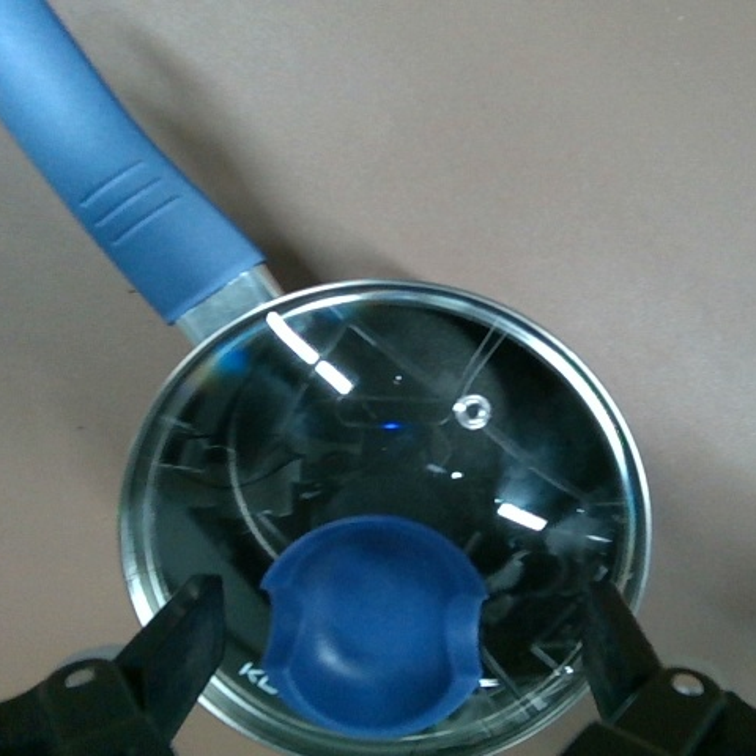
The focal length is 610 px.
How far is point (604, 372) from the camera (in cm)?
27.6
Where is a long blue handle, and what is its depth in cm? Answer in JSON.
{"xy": [151, 221], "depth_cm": 17.5}
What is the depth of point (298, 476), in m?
0.214
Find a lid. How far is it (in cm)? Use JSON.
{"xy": [418, 402], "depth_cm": 20.9}
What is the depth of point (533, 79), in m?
0.252
